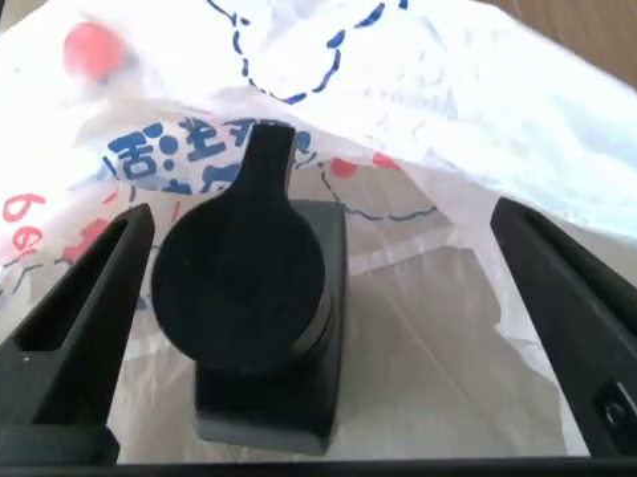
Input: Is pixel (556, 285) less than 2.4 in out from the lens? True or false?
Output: false
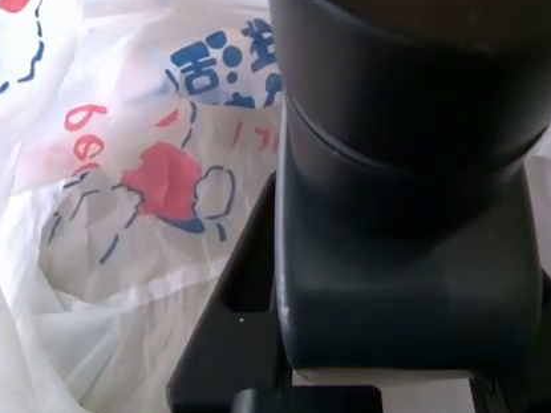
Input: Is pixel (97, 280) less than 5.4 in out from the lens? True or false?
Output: false
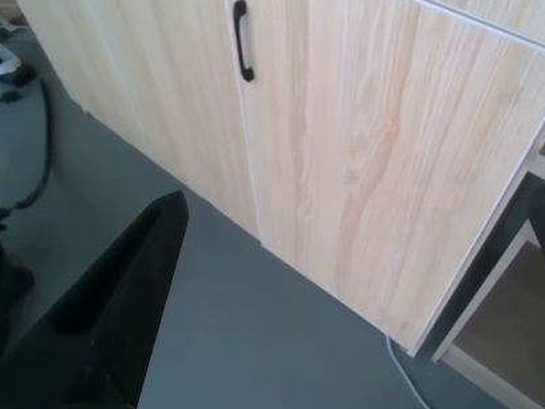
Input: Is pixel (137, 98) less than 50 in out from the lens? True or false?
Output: true
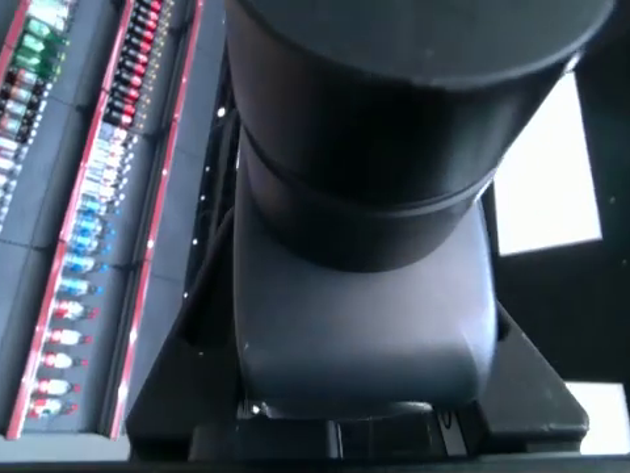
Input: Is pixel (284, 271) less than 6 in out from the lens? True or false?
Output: true
